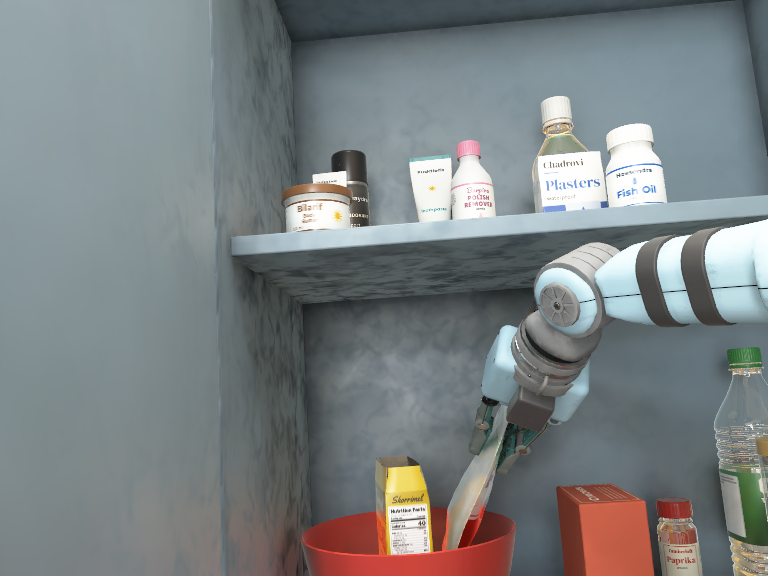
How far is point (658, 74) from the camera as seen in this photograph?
0.91 metres

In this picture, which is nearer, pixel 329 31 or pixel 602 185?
pixel 602 185

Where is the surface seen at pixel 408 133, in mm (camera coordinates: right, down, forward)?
(35, -218, 918)

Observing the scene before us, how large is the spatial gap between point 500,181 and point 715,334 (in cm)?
34.6

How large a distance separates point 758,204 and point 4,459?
0.56 meters

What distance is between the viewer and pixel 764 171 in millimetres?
876

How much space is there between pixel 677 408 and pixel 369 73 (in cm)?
62.0

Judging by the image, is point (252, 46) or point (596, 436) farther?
point (596, 436)

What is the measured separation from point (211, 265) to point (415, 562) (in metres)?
0.32

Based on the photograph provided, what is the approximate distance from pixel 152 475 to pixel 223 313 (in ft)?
0.60

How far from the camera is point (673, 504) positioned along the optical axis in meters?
0.76

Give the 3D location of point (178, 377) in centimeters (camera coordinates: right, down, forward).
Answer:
(-13.5, 5.9, 42.6)

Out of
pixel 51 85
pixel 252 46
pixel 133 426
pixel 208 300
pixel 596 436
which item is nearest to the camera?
pixel 51 85

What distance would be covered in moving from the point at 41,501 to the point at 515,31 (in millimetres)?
868

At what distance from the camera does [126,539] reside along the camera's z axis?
1.114 feet

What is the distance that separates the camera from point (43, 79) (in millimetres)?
293

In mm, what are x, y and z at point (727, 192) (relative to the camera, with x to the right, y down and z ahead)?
(463, -129, 875)

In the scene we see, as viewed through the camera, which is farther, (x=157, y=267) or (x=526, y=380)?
(x=526, y=380)

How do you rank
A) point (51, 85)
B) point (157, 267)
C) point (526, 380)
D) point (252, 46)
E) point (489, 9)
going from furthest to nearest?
point (489, 9) > point (252, 46) > point (526, 380) > point (157, 267) > point (51, 85)

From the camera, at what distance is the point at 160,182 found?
16.53 inches

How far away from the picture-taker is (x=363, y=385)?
2.850 feet

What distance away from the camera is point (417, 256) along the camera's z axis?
0.62m

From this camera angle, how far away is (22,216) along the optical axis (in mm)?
270
